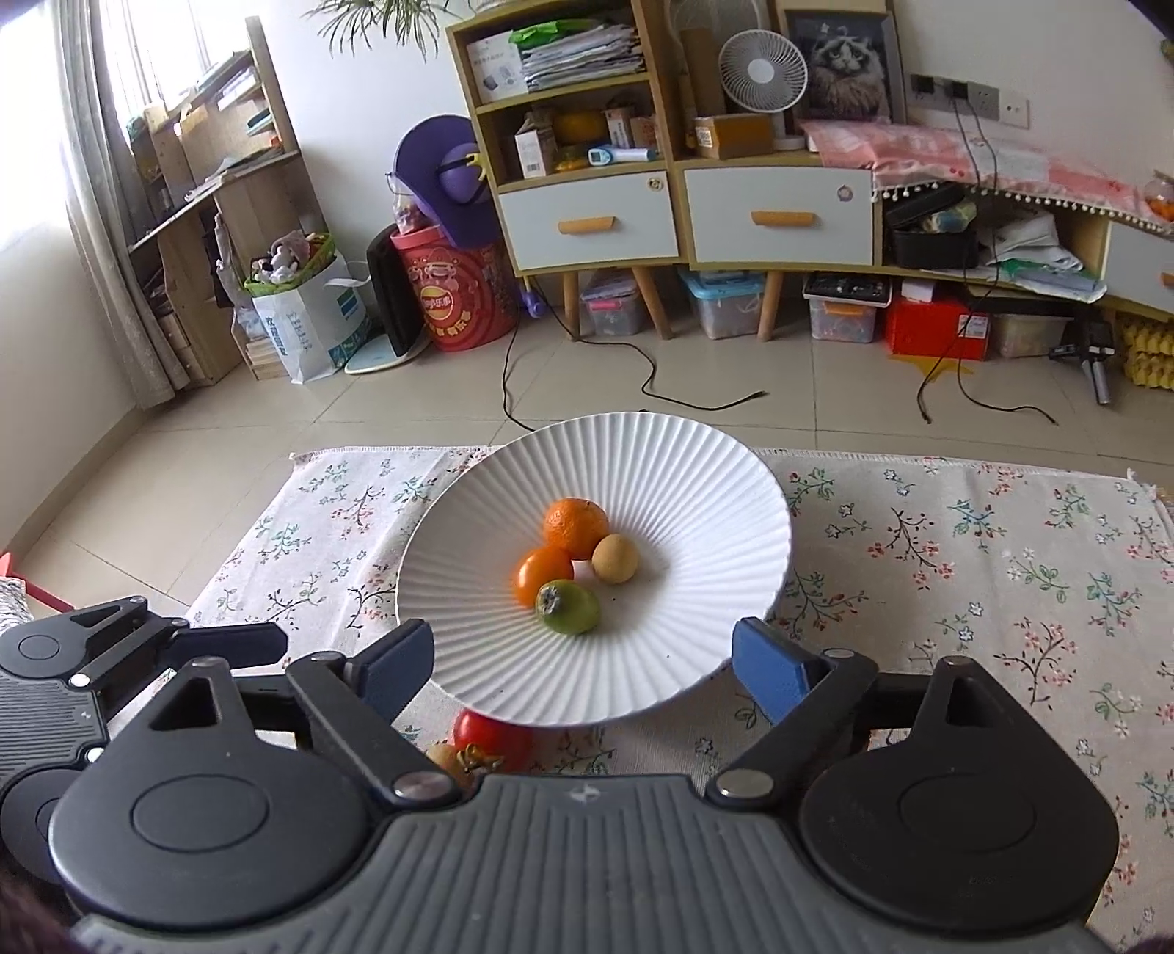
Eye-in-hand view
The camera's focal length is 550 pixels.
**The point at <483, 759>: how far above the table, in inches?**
Approx. 1.1 inches.

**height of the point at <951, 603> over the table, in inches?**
Approx. 0.0 inches.

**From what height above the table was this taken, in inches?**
Approx. 9.8 inches.

